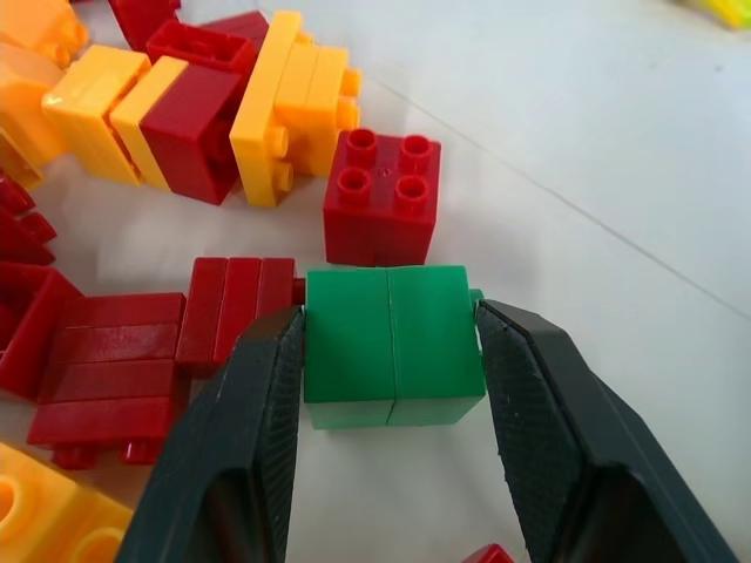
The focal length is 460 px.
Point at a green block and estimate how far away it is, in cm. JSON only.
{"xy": [350, 392], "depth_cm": 9.5}
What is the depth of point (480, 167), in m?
0.17
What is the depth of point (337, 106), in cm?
14.3
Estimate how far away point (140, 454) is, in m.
0.10
